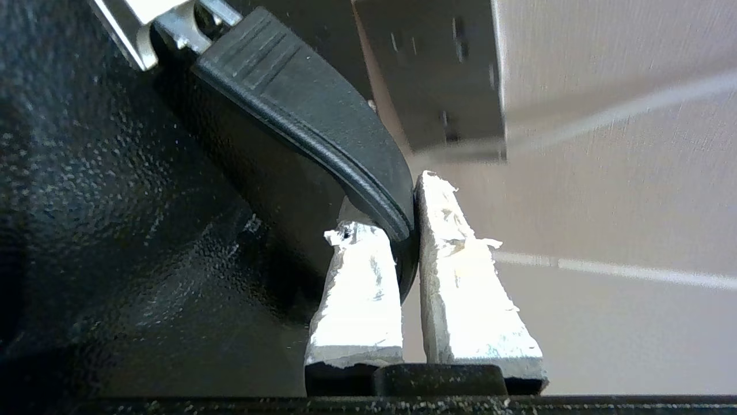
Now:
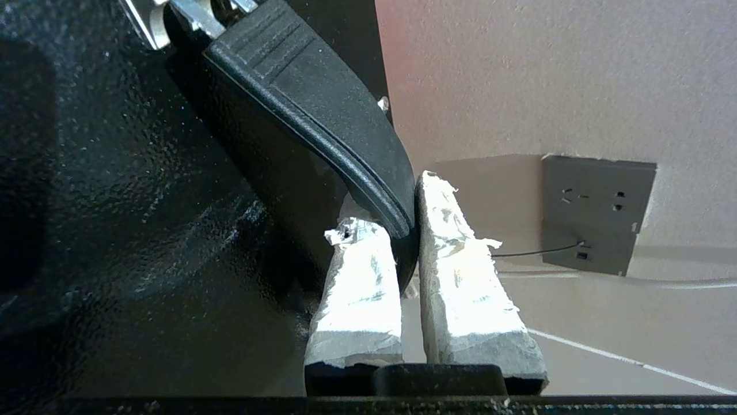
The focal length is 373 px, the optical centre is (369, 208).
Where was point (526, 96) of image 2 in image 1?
out of view
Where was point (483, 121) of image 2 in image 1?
out of view
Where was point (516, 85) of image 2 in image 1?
out of view
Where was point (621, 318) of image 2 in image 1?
[511, 208]
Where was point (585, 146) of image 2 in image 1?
out of view
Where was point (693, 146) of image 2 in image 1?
out of view
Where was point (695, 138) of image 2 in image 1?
out of view
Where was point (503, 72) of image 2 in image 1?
out of view
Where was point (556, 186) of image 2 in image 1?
[377, 31]
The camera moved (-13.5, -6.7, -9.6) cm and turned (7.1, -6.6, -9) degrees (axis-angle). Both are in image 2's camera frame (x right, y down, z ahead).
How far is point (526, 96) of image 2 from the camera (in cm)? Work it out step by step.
Same point in image 1: out of view, so can't triangulate
Depth ≈ 32.1 cm
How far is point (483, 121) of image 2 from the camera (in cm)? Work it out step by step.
Same point in image 1: out of view, so can't triangulate
Depth ≈ 35.9 cm
